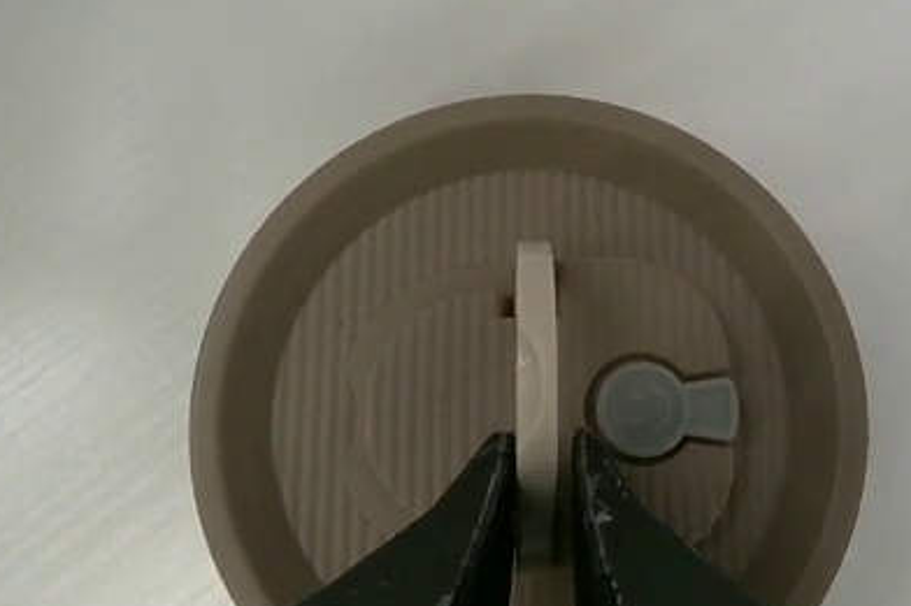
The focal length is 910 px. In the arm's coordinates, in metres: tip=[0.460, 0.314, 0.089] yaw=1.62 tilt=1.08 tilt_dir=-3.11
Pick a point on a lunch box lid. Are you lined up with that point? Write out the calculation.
Lunch box lid: at (761, 268)
Going straight down, the gripper lands at: (539, 456)
Error right in the picture ≈ 0.039 m
Error up in the picture ≈ 0.033 m
Picture right, in the arm's axes = (cos(yaw), sin(yaw)) = (cos(1.62), sin(1.62)) = (-0.049, 0.999)
Picture up, in the arm's axes = (-sin(yaw), cos(yaw)) = (-0.999, -0.049)
Move = error right · picture right + error up · picture up = 0.039 · (-0.049, 0.999) + 0.033 · (-0.999, -0.049) = (-0.035, 0.037) m
Goal = tip + move = (0.460, 0.314) + (-0.035, 0.037) = (0.425, 0.351) m
Length of the move = √((-0.035)² + 0.037²) = 0.051 m
Lined up (within 0.02 m)? 0.051 ≥ 0.02, so no
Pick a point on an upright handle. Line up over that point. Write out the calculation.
Upright handle: at (535, 314)
Going straight down, the gripper lands at: (539, 456)
Error right in the picture ≈ -0.002 m
Error up in the picture ≈ 0.019 m
Picture right, in the arm's axes = (cos(yaw), sin(yaw)) = (cos(1.62), sin(1.62)) = (-0.049, 0.999)
Picture up, in the arm's axes = (-sin(yaw), cos(yaw)) = (-0.999, -0.049)
Move = error right · picture right + error up · picture up = -0.002 · (-0.049, 0.999) + 0.019 · (-0.999, -0.049) = (-0.019, -0.003) m
Goal = tip + move = (0.460, 0.314) + (-0.019, -0.003) = (0.441, 0.311) m
Length of the move = √((-0.019)² + (-0.003)²) = 0.019 m
Lined up to begin with (within 0.02 m)? 0.019 < 0.02, so yes
